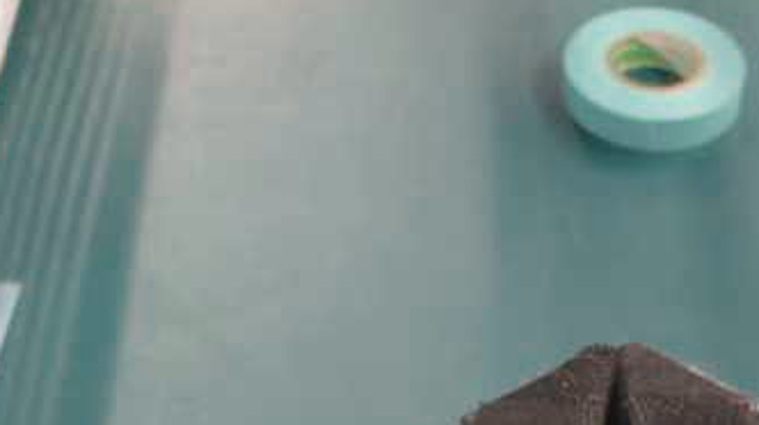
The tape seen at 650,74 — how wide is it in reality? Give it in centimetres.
5.0 cm
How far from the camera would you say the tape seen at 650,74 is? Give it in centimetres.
42.1 cm
